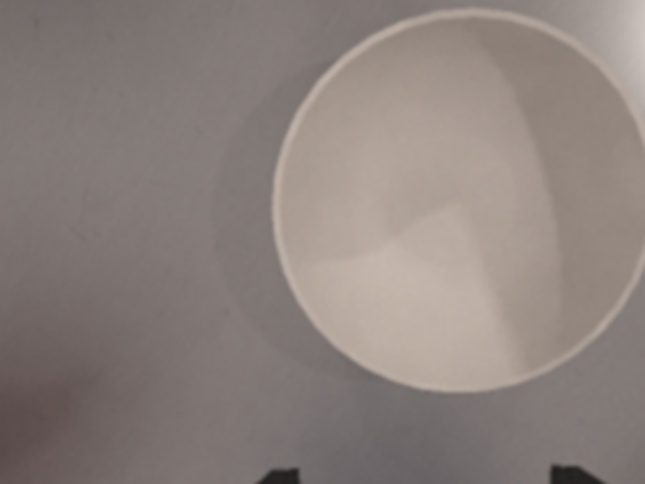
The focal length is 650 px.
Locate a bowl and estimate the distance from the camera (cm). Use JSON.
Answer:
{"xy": [466, 199], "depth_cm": 32.1}

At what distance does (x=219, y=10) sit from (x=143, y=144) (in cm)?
7.4

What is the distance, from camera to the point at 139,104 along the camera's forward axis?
0.331 metres

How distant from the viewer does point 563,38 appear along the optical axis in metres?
0.261

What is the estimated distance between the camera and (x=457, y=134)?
12.45 inches

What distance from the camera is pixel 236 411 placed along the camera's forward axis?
13.88 inches

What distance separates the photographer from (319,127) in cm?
29.3

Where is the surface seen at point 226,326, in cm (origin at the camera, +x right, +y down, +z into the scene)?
(-5.0, 4.5, 34.5)

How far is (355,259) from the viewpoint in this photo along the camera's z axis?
322 millimetres

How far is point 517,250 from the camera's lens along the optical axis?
1.054ft

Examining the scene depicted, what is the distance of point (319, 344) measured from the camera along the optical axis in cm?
34.3

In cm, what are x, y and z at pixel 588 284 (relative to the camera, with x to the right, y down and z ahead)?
(12.2, 2.0, 29.5)
